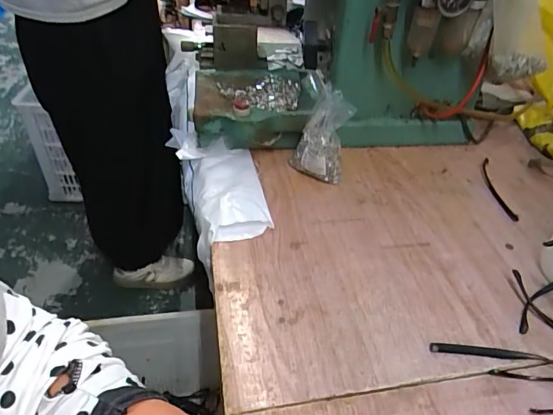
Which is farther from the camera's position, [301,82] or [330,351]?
[301,82]

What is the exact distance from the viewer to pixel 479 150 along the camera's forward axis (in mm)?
687

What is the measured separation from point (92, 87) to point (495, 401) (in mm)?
892

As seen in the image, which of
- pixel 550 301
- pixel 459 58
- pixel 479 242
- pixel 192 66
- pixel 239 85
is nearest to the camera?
pixel 550 301

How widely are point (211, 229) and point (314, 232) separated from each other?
0.402 ft

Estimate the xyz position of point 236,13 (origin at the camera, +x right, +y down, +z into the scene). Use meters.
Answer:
(-0.065, -0.311, 0.713)

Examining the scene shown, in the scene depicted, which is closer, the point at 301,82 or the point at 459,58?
the point at 459,58

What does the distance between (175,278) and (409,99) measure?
0.971 m

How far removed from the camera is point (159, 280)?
4.477 feet

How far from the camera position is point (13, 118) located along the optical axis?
6.777 ft

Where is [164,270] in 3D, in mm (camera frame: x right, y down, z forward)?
(-345, 194, 1376)

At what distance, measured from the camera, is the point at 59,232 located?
156.9cm

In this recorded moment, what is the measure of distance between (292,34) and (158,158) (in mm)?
442

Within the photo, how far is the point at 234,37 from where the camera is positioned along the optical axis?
758mm

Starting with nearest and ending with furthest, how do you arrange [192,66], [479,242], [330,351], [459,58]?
[330,351]
[479,242]
[459,58]
[192,66]

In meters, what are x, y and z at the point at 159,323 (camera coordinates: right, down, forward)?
(-0.246, 0.245, 0.939)

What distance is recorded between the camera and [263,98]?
2.141 feet

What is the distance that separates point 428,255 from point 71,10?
30.32 inches

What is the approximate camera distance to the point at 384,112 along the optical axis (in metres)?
0.659

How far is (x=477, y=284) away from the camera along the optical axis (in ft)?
1.565

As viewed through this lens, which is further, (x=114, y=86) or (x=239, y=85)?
(x=114, y=86)

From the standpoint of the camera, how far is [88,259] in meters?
1.528

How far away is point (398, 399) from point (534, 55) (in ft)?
1.479
